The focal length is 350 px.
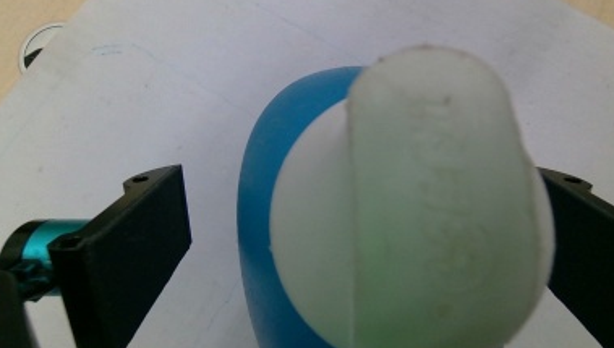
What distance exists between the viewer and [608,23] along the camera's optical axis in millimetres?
267

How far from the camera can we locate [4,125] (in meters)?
0.24

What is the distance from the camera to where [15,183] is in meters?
0.23

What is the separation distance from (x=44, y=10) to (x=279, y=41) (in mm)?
189

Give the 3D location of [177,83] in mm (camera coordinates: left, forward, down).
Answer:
(89, 243, -62)

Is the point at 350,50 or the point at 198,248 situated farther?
the point at 350,50

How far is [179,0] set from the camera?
0.25 meters

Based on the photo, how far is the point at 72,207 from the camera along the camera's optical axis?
229mm

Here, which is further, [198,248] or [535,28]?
[535,28]

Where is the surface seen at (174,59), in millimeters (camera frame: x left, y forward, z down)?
(92, 246, -80)

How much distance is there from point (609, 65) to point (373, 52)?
0.17 m

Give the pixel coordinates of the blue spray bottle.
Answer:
[315,220]

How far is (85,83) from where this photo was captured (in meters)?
0.24

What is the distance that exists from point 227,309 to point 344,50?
18.8 centimetres

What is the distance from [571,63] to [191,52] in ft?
0.88

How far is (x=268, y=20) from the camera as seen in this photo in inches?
9.86

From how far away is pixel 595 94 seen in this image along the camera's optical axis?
9.35 inches
